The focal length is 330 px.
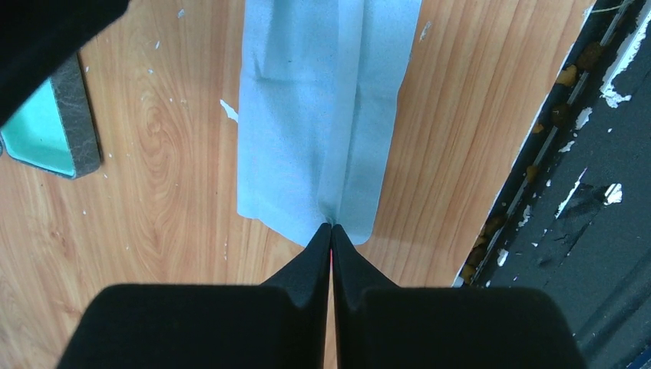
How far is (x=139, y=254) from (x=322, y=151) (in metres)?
0.166

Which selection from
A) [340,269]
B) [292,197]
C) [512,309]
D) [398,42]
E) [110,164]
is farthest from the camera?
[110,164]

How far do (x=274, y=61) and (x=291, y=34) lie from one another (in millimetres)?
13

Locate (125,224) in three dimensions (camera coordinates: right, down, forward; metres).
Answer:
(-0.137, 0.024, 0.218)

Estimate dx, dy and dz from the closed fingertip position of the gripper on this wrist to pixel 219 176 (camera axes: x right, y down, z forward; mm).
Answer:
(-57, -24, 21)

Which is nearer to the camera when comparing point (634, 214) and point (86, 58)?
point (634, 214)

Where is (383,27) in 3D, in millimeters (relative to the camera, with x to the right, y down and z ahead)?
(18, -55, 113)

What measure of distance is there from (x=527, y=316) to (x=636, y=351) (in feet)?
0.473

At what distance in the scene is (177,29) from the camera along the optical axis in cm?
14.5

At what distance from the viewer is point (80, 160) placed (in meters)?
0.184

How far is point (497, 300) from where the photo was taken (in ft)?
0.108

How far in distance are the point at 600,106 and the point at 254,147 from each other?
130mm

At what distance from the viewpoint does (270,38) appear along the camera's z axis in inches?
5.10

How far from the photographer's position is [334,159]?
0.139 meters

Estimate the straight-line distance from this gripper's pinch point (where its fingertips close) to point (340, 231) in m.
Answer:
0.017

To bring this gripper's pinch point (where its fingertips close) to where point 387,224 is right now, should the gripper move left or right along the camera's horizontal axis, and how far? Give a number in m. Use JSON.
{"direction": "right", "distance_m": 0.025}

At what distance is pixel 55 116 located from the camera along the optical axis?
19.8 cm

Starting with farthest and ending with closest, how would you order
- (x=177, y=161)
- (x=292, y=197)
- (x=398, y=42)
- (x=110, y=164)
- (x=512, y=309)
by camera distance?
(x=110, y=164), (x=177, y=161), (x=292, y=197), (x=398, y=42), (x=512, y=309)

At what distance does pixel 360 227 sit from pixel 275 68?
0.251 ft

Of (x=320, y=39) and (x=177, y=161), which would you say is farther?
(x=177, y=161)

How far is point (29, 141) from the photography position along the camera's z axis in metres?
0.209

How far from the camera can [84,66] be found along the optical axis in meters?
0.175

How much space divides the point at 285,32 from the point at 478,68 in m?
0.071

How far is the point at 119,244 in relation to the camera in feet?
0.757

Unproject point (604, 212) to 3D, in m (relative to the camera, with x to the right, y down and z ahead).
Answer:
(0.093, 0.008, 0.112)

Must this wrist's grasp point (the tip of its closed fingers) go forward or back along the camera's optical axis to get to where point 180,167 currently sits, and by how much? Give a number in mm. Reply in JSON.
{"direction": "forward", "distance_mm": 29}

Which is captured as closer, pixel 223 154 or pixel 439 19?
pixel 439 19
